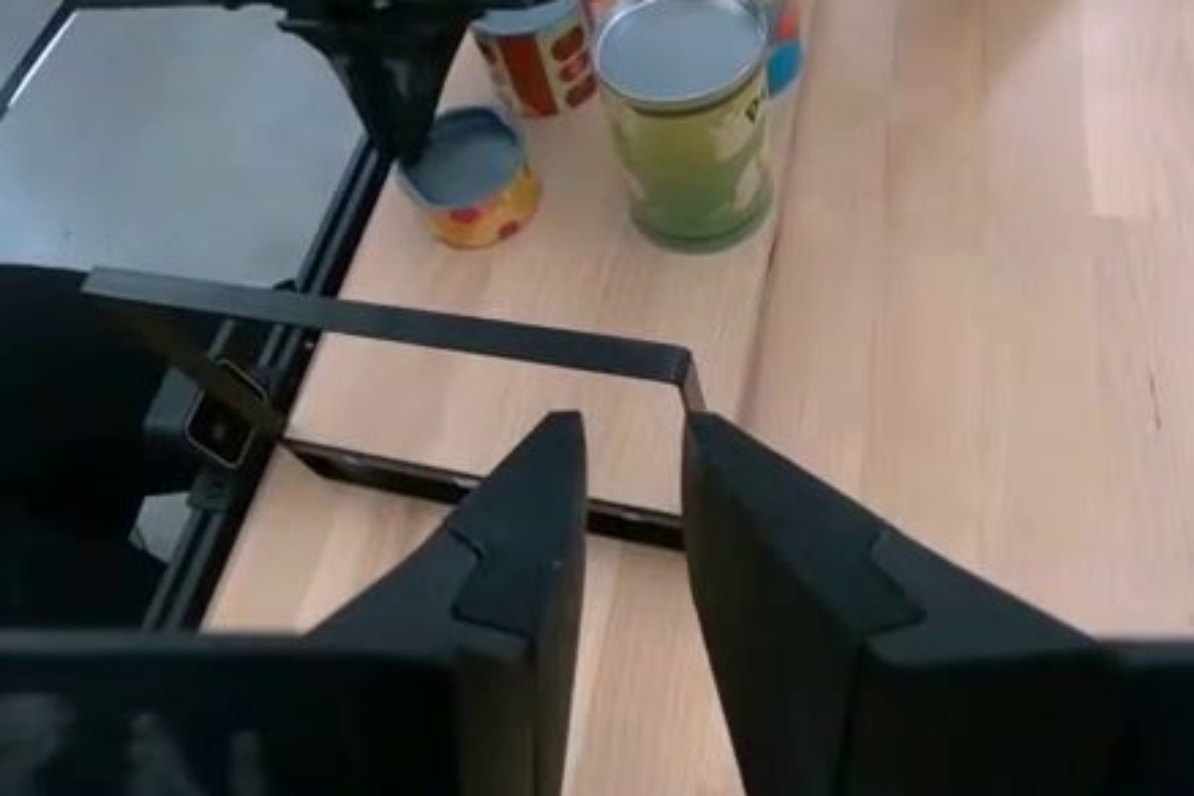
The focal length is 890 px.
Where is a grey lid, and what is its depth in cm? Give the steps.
Position in the image: (680, 47)
Edges: (595, 42), (764, 42)
Apparent size = 764 - 595 = 169 px
Physical size ≈ 6.4 cm
Depth = focal length · physical size / apparent size = 890 · 6.4 / 169 = 33.7 cm
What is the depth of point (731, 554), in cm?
8.7
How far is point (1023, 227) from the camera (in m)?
0.419
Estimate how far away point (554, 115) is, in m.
0.465
